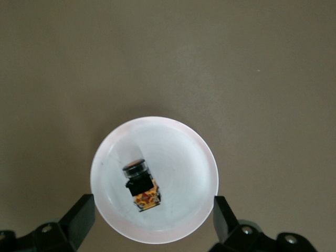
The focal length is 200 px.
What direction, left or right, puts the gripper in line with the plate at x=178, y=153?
right

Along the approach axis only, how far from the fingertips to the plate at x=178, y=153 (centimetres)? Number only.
14

